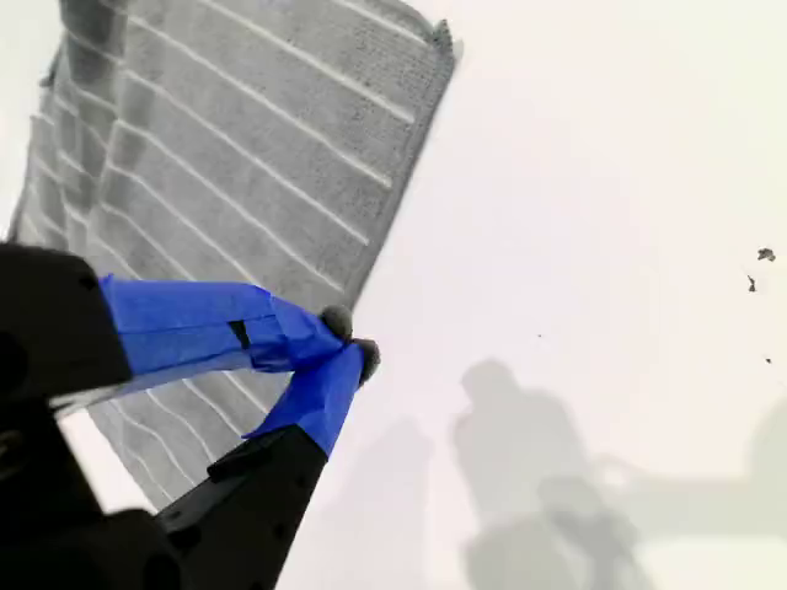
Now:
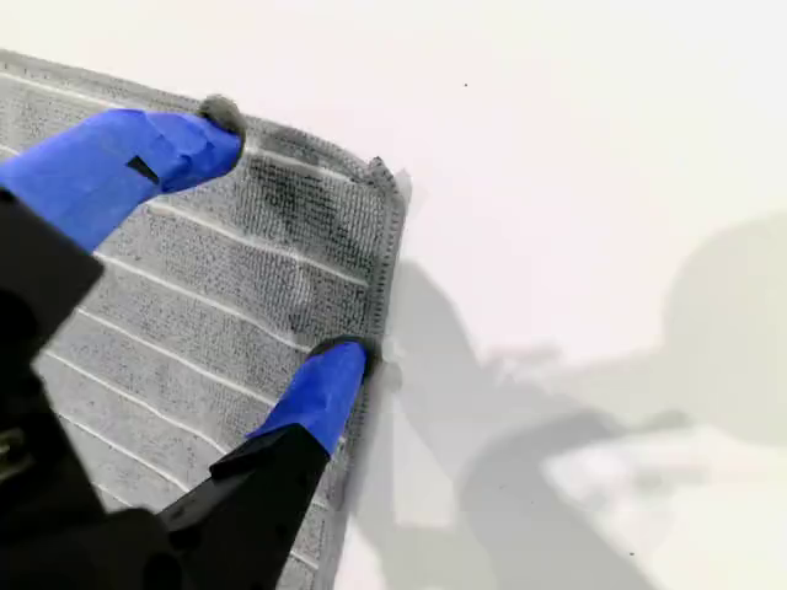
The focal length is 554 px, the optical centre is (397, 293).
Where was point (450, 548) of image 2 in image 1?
[435, 364]
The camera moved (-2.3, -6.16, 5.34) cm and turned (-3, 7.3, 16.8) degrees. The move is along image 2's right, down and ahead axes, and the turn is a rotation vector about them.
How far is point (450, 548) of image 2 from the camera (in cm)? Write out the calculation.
In image 1: (435, 364)
Lens distortion: small
Without the rotation = (435, 364) rotated by (3, -7.3, -16.8) degrees = (380, 331)
Disparity in y = 331 - 548 = -217 px
Pixels from centre = 331 - 293 = 38 px
Depth = (focal length * move down - pixels from centre * move ahead) / disparity = (554 * (-6.16) - 38 * 5.34) / (-217) = (-3412.64 - 202.92) / (-217) = -3615.56 / (-217) = 16.7 cm
